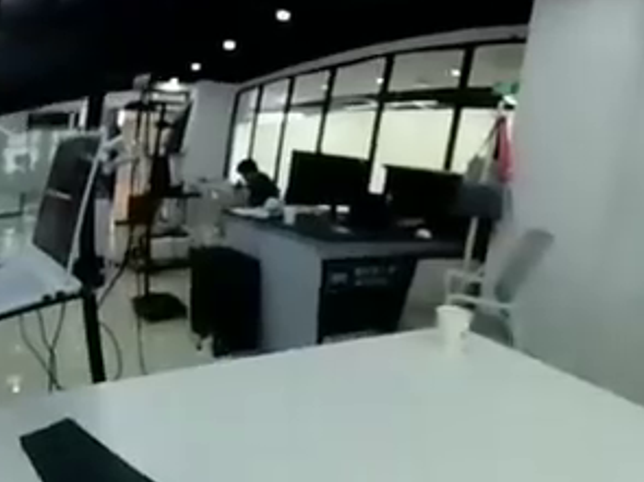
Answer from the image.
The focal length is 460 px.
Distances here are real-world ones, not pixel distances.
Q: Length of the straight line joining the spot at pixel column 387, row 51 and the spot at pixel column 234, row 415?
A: 4.53 metres
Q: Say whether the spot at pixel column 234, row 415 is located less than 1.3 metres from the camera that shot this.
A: Yes
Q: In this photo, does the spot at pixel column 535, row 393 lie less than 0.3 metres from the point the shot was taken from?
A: No
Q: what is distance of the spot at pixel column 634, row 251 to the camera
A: 2.03 metres
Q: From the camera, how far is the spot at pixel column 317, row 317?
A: 2.26 metres
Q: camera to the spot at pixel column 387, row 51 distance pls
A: 4.49 metres
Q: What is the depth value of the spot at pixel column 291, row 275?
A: 2.42 metres
